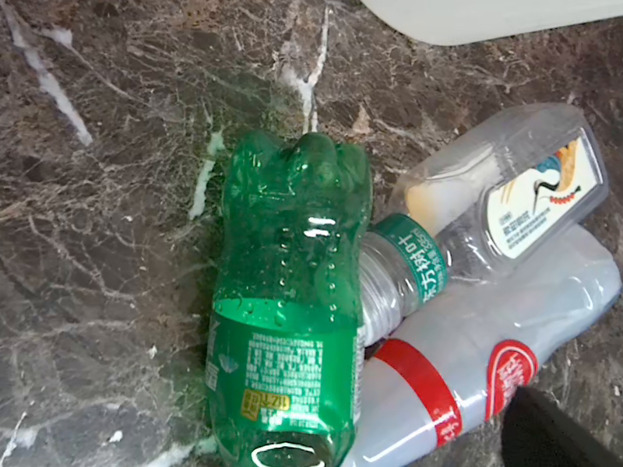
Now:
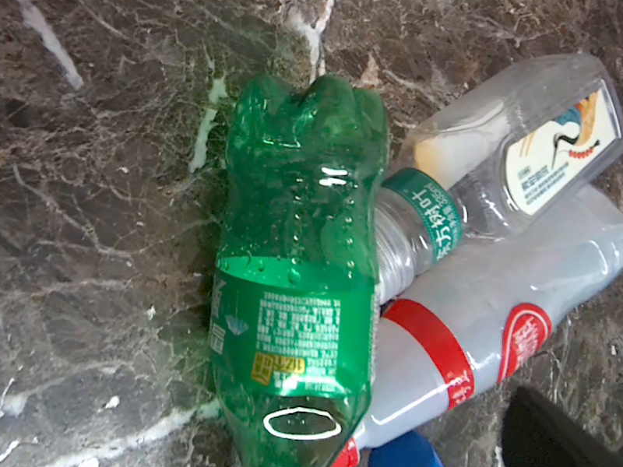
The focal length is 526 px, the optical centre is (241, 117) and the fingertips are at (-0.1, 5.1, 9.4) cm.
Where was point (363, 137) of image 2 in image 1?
[345, 189]
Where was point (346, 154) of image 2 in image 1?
[328, 206]
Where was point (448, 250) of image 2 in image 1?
[434, 292]
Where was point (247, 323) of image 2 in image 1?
[238, 362]
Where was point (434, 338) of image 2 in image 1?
[421, 377]
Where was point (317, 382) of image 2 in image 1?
[301, 418]
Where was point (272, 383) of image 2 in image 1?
[260, 419]
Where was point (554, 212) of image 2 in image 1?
[539, 254]
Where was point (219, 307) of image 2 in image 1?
[213, 347]
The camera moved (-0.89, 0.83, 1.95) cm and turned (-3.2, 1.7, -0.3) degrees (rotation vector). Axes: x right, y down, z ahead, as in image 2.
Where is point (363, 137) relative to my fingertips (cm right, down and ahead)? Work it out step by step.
Match in image 1: (345, 189)
Lens distortion: small
Corrected for the turn = (345, 189) rotated by (3.2, -1.7, 0.3) degrees = (328, 159)
Shift in x = 328 − 363 = -35 px
Pixels from centre = 328 − 241 = 87 px
Depth = (focal length × move right − pixels from centre × move ahead) / shift = (526 × (-0.89) − 87 × 1.95) / (-35) = (-468.14 − 169.65) / (-35) = -637.79 / (-35) = 18.2 cm
Right of the camera = (x − centre x) × depth / focal length = (363 − 241) × 18.2 / 526 = 4.2 cm
Down from the camera = (y − centre y) × depth / focal length = (137 − 117) × 18.2 / 526 = 0.7 cm
Offset = (right, down, depth) − fingertips = (4.2, 0.7, 18.2) − (-0.1, 5.1, 9.4) = (4.3, -4.4, 8.8) cm
Is that point where the fingertips would close? no
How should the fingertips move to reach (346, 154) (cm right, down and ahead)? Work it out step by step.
Match in image 1: (328, 206)
Lens distortion: small
Corrected for the turn = (328, 206) rotated by (3.2, -1.7, 0.3) degrees = (311, 176)
Shift in x = 311 − 346 = -35 px
Pixels from centre = 311 − 241 = 70 px
Depth = (focal length × move right − pixels from centre × move ahead) / shift = (526 × (-0.89) − 70 × 1.95) / (-35) = (-468.14 − 136.5) / (-35) = -604.64 / (-35) = 17.3 cm
Right of the camera = (x − centre x) × depth / focal length = (346 − 241) × 17.3 / 526 = 3.5 cm
Down from the camera = (y − centre y) × depth / focal length = (154 − 117) × 17.3 / 526 = 1.2 cm
Offset = (right, down, depth) − fingertips = (3.5, 1.2, 17.3) − (-0.1, 5.1, 9.4) = (3.6, -3.9, 7.9) cm
Is that point where the fingertips would close? no
